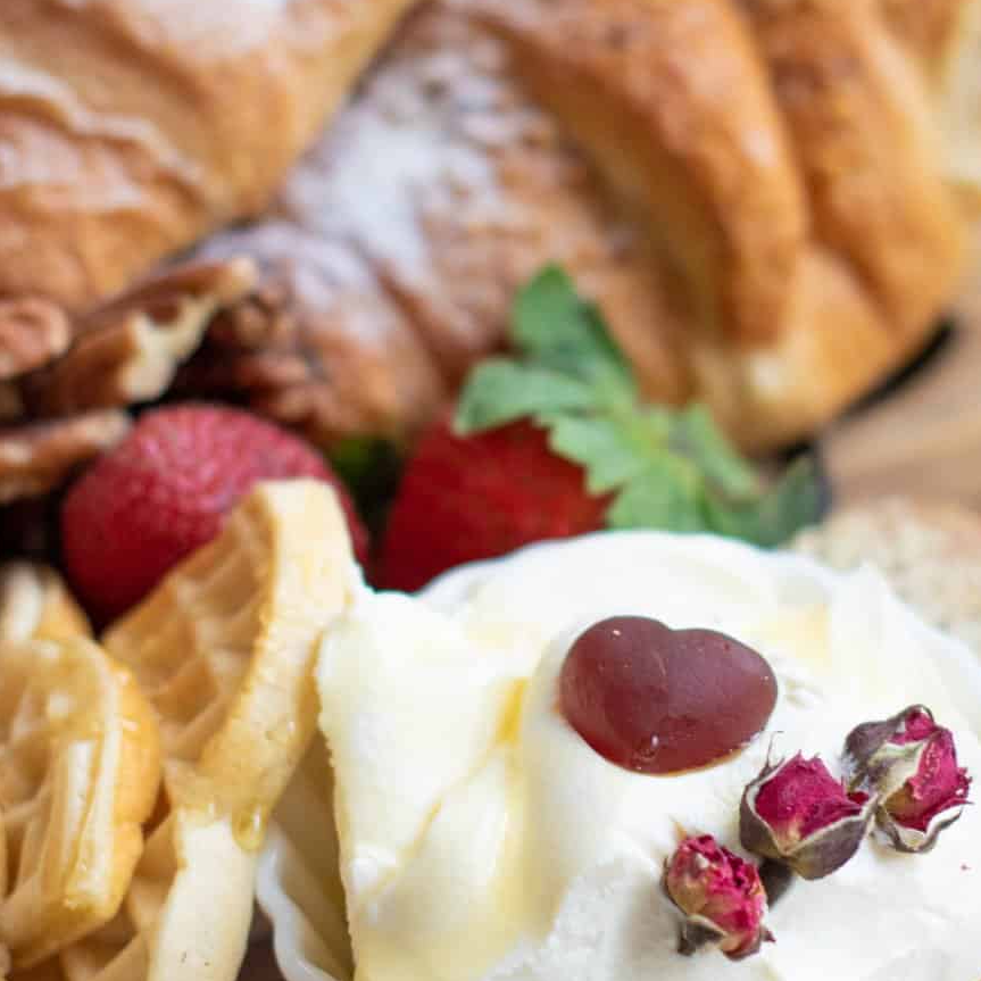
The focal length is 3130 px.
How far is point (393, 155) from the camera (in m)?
0.39
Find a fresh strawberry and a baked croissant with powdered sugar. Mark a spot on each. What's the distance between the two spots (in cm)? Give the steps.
Fresh strawberry: pixel (572, 454), depth ~ 36.6 cm
Baked croissant with powdered sugar: pixel (662, 164), depth ~ 38.5 cm
Gap across the image ~ 3.9 cm
Depth gap = 38.5 - 36.6 = 1.9 cm
Distance = sqrt(gap across the image**2 + depth gap**2) = sqrt(3.9**2 + 1.9**2) = 4.3 cm
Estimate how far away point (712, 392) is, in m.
0.40
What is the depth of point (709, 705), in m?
0.30
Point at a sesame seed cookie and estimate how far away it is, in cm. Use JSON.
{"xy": [942, 572], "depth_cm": 37.5}
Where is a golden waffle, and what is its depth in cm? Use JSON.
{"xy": [198, 824], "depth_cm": 32.0}
